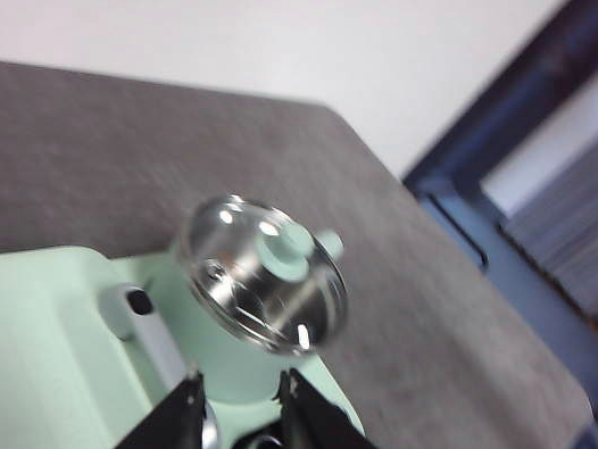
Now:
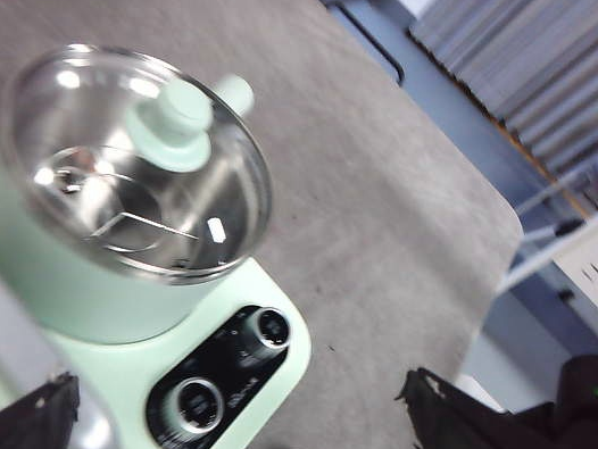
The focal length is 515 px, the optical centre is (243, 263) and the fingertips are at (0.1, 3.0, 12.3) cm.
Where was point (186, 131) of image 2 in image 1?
[295, 253]
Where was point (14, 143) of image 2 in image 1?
[187, 247]
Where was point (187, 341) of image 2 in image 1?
[266, 416]
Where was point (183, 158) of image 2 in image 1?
[290, 271]
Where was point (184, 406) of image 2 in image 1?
out of view
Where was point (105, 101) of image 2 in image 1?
[241, 235]
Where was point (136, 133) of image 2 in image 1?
[261, 254]
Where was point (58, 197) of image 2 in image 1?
[207, 284]
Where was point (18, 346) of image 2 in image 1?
[171, 368]
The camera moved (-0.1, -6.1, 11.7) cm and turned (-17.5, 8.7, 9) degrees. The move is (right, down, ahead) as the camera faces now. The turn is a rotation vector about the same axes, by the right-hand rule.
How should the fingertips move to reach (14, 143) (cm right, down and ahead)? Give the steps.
Match in image 1: (187, 247)
Lens distortion: small
Corrected for the turn = (187, 247) rotated by (17.5, -8.7, -9) degrees = (85, 97)
Shift in x = 85 - 14 = 71 px
Pixels from centre = 85 - 243 = -158 px
Depth = (focal length × move right - pixels from centre × move ahead) / shift = (515 × (-0.1) - (-158) × 11.7) / 71 = (-51.5 - (-1848.6)) / 71 = 1797.1 / 71 = 25.3 cm
Right of the camera = (x - centre x) × depth / focal length = (14 - 243) × 25.3 / 515 = -11.2 cm
Down from the camera = (y - centre y) × depth / focal length = (143 - 263) × 25.3 / 515 = -5.9 cm
Offset = (right, down, depth) - fingertips = (-11.2, -5.9, 25.3) - (0.1, 3.0, 12.3) = (-11.3, -8.9, 13.0) cm
Between the fingers? no
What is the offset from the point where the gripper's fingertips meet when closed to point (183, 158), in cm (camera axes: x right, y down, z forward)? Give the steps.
Match in image 1: (290, 271)
Lens distortion: small
Corrected for the turn = (290, 271) rotated by (17.5, -8.7, -9) degrees = (200, 108)
Shift in y = 108 - 158 = -50 px
Pixels from centre = 108 - 263 = -155 px
Depth = (focal length × move down - pixels from centre × move ahead) / shift = (515 × (-6.1) - (-155) × 11.7) / (-50) = (-3141.5 - (-1813.5)) / (-50) = -1328 / (-50) = 26.6 cm
Right of the camera = (x - centre x) × depth / focal length = (183 - 243) × 26.6 / 515 = -3.1 cm
Down from the camera = (y - centre y) × depth / focal length = (158 - 263) × 26.6 / 515 = -5.4 cm
Offset = (right, down, depth) - fingertips = (-3.1, -5.4, 26.6) - (0.1, 3.0, 12.3) = (-3.2, -8.4, 14.3) cm
Between the fingers? no
